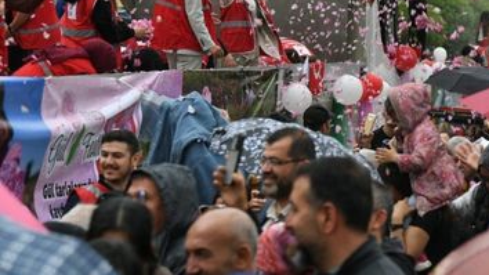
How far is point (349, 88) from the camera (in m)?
14.734
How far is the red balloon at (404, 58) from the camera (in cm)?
1876.6
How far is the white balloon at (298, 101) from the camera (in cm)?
1308.6
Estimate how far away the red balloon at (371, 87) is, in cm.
1585.9
